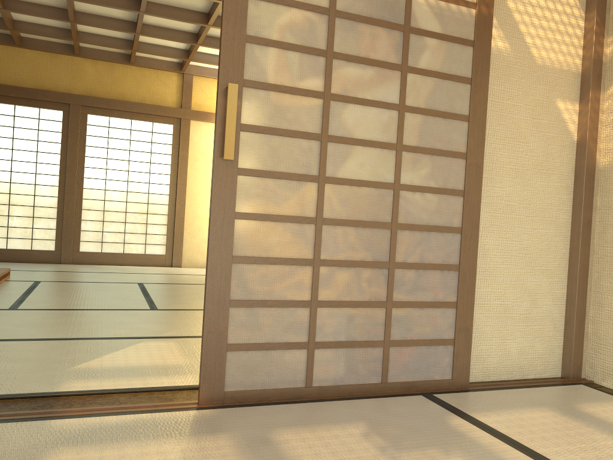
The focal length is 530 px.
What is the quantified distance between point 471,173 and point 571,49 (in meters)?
1.04

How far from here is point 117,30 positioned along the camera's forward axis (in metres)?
6.27

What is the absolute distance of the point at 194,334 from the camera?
11.2 ft

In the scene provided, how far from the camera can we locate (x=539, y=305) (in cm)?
289

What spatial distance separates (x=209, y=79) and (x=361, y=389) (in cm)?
666

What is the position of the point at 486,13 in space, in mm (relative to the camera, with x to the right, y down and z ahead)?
(875, -1049, 2574)

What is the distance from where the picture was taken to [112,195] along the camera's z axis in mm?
7653

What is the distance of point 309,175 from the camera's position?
2.27 meters

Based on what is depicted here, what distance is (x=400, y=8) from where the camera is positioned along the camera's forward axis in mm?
2413

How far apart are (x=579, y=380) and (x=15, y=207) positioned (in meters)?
7.04

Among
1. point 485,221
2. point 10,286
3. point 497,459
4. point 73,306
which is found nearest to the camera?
point 497,459

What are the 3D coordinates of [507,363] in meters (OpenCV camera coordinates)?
(1.07, 0.71, 2.83)

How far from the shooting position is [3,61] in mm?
7096

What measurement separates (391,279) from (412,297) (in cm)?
15

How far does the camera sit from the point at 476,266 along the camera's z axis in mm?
2597

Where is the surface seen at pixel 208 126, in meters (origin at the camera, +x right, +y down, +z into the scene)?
(-1.49, -1.59, 8.10)

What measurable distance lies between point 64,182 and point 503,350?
649cm

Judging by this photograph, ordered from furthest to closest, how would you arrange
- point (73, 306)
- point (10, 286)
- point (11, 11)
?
point (11, 11), point (10, 286), point (73, 306)

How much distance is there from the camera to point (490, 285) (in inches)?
109

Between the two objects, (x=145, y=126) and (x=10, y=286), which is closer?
(x=10, y=286)

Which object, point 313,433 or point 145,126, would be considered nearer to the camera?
point 313,433

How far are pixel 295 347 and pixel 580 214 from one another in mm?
1768

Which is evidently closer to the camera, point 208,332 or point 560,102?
point 208,332
